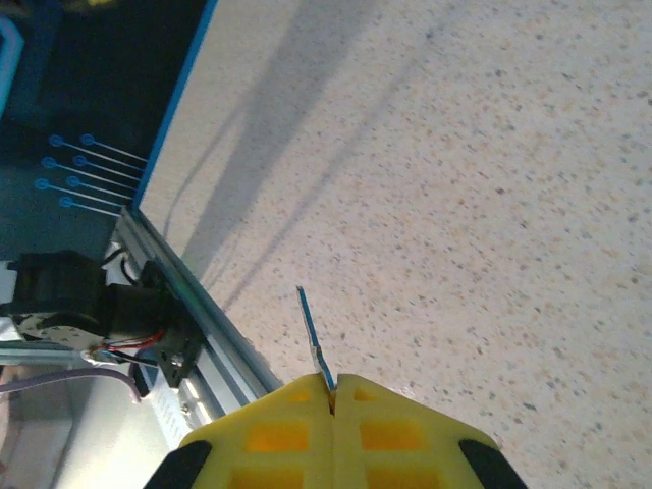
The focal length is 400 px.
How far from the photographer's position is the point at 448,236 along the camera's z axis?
23.6cm

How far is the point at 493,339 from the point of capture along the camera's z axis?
0.670 ft

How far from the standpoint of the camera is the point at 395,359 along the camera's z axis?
24.4 centimetres

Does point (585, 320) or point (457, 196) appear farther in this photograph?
point (457, 196)

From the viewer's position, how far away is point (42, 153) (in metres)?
0.61

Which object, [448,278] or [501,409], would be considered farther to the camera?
[448,278]

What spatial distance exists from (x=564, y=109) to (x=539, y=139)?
0.059 feet

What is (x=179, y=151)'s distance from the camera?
57.8 cm

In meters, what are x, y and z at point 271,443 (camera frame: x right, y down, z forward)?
(-0.010, 0.036, 0.073)

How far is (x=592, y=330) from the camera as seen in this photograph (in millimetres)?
175

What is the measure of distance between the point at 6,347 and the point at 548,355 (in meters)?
0.78

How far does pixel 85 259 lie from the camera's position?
1.329 ft

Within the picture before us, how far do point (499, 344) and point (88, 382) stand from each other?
0.67 metres

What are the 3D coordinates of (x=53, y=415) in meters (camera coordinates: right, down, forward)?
(-0.444, 0.270, 0.639)

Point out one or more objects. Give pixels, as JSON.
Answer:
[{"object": "key", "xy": [314, 339]}]

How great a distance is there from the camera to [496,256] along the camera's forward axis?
0.21 m

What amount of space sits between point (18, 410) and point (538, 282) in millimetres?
757

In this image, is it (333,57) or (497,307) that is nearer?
(497,307)
